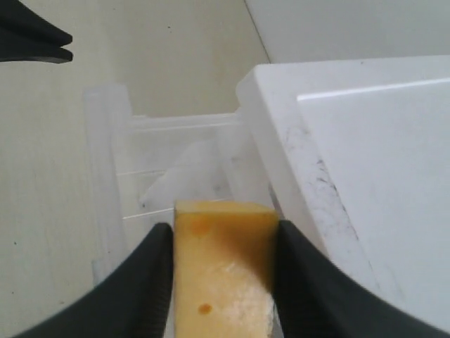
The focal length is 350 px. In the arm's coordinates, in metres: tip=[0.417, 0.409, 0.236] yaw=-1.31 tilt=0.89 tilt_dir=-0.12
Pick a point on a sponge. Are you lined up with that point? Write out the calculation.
Sponge: at (223, 274)
Where the gripper would land if lowered vertically: (221, 245)
Error right in the picture ≈ -0.003 m
Error up in the picture ≈ -0.011 m
Picture right, in the arm's axes = (cos(yaw), sin(yaw)) = (cos(-1.31), sin(-1.31)) = (0.258, -0.966)
Picture up, in the arm's axes = (-sin(yaw), cos(yaw)) = (0.966, 0.258)
Move = error right × picture right + error up × picture up = -0.003 × (0.258, -0.966) + (-0.011) × (0.966, 0.258) = (-0.011, 0.000) m
New position = tip + move = (0.417, 0.409) + (-0.011, 0.000) = (0.406, 0.409) m
Distance to move = √((-0.011)² + 0.000²) = 0.011 m
Lined up (within 0.02 m)? 0.011 < 0.02, so yes
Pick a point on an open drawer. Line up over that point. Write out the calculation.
Open drawer: at (176, 169)
Where the gripper would land if lowered vertically: (221, 245)
Error right in the picture ≈ 0.055 m (measured in the arm's xy plane; from this camera angle, the point appears left of the landing spot)
Error up in the picture ≈ 0.127 m
Picture right, in the arm's axes = (cos(yaw), sin(yaw)) = (cos(-1.31), sin(-1.31)) = (0.258, -0.966)
Picture up, in the arm's axes = (-sin(yaw), cos(yaw)) = (0.966, 0.258)
Move = error right × picture right + error up × picture up = 0.055 × (0.258, -0.966) + 0.127 × (0.966, 0.258) = (0.137, -0.020) m
New position = tip + move = (0.417, 0.409) + (0.137, -0.020) = (0.554, 0.389) m
Distance to move = √(0.137² + (-0.020)²) = 0.138 m
Already lined up (within 0.02 m)? 0.138 ≥ 0.02, so no
